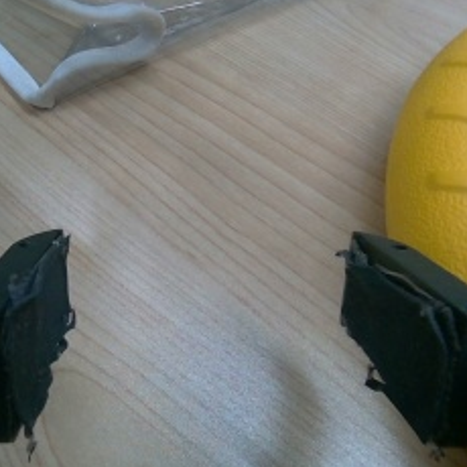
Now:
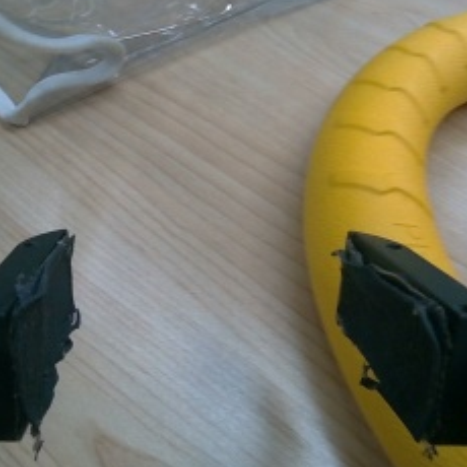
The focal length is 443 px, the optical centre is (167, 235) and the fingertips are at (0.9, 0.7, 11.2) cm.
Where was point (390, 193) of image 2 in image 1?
out of view
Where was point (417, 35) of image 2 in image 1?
out of view
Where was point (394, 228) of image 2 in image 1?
out of view
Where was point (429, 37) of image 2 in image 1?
out of view
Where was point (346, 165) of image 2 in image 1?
[450, 164]
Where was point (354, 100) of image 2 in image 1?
[448, 86]
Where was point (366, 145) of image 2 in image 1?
out of view
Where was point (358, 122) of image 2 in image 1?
[459, 113]
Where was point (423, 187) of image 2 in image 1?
out of view
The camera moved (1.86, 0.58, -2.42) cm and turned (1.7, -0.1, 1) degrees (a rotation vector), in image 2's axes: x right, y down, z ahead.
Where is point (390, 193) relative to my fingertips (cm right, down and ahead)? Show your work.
Same point in image 1: out of view, so can't triangulate
Estimated depth: about 13.2 cm
Right of the camera = (x - centre x) * depth / focal length = (390 - 167) * 13.2 / 443 = 6.6 cm
Down from the camera = (y - centre y) * depth / focal length = (193 - 235) * 13.2 / 443 = -1.3 cm
Offset = (right, down, depth) - fingertips = (6.6, -1.3, 13.2) - (0.9, 0.7, 11.2) = (5.7, -2.0, 2.0) cm
Is that point where the fingertips would close? no
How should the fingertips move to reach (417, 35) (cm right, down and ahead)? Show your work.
Same point in image 1: out of view, so can't triangulate
Estimated depth: about 18.4 cm
Right of the camera = (x - centre x) * depth / focal length = (417 - 167) * 18.4 / 443 = 10.4 cm
Down from the camera = (y - centre y) * depth / focal length = (35 - 235) * 18.4 / 443 = -8.3 cm
Offset = (right, down, depth) - fingertips = (10.4, -8.3, 18.4) - (0.9, 0.7, 11.2) = (9.5, -9.0, 7.2) cm
Is that point where the fingertips would close? no
